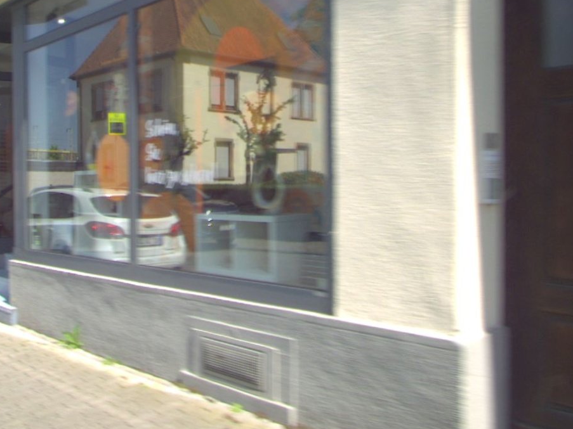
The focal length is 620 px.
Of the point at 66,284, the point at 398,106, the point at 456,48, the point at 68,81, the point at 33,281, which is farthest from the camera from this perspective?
the point at 68,81

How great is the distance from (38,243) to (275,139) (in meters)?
2.88

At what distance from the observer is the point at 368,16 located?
10.9 feet

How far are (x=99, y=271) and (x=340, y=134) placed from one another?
252cm

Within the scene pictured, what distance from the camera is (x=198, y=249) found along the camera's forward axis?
5.06 m

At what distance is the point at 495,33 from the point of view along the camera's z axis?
317 cm

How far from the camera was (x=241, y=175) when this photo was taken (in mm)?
4536

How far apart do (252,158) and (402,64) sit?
1.49m

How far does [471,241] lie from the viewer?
3.06 metres

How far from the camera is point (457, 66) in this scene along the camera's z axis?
305 cm

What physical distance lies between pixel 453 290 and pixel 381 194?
558 millimetres

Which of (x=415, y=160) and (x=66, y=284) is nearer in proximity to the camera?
(x=415, y=160)

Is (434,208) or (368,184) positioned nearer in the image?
(434,208)

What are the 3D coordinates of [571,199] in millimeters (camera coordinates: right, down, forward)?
(1290, -70, 3200)

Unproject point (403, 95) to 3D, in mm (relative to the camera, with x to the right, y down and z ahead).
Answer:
(556, -566, 3210)

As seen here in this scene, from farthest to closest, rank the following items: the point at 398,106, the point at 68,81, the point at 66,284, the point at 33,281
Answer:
1. the point at 68,81
2. the point at 33,281
3. the point at 66,284
4. the point at 398,106

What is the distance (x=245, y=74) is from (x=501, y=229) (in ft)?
6.75

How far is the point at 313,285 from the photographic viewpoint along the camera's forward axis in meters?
4.07

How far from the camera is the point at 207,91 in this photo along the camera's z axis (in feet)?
17.1

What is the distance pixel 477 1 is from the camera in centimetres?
307

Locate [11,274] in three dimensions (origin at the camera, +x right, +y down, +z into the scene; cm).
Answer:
(-279, 61, 600)

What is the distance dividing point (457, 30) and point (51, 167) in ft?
14.7

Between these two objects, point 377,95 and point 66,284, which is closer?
point 377,95
